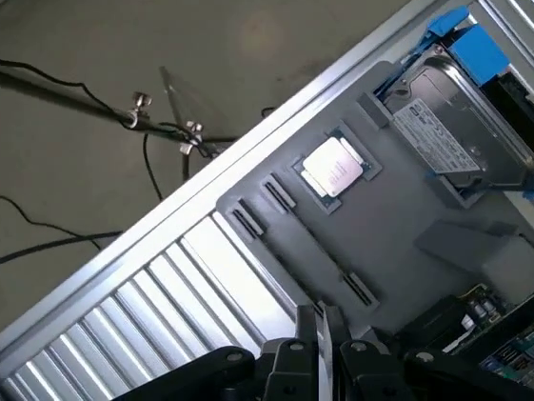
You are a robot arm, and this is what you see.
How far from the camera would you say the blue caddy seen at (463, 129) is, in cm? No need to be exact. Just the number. 22
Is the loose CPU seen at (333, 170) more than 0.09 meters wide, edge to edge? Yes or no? No.
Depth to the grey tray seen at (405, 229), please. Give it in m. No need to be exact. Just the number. 0.33
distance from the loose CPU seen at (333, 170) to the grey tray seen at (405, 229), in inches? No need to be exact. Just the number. 3
